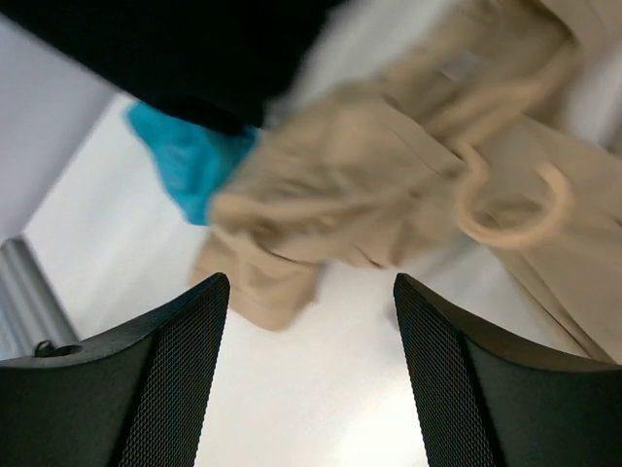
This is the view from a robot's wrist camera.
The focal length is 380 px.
**Question:** is the point at <369, 292> behind the point at <132, 218> depth-wise
Answer in JSON.
**Answer:** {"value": false}

**Question:** Measure the straight-line distance from the point at <408, 436> to the point at <123, 77>. Measure in centimetres. Answer in JSON.
**Answer:** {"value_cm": 33.4}

**Question:** What depth does the camera see the point at <249, 278> at, in centimetres? Answer in JSON.
**Answer:** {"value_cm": 34.2}

**Question:** How far is the point at <128, 359> from where the picture was taken, in centimetres? Answer in JSON.
**Answer:** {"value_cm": 7.4}

**Question:** How much distance separates the camera from the point at <408, 436>, in centimetres? Answer in JSON.
**Answer:** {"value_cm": 27.7}

**Question:** Where along the depth axis is the point at <123, 77>, counting from the camera, in centimetres? Answer in JSON.
**Answer:** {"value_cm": 27.2}

